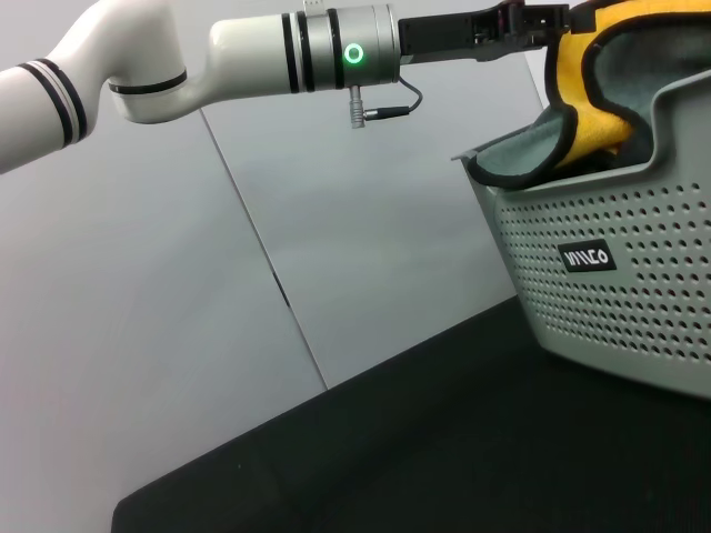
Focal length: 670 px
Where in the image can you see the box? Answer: (622, 289)
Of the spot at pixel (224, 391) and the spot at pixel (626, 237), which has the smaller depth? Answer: The spot at pixel (626, 237).
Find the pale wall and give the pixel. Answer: (367, 255)
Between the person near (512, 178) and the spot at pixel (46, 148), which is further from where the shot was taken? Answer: Not visible.
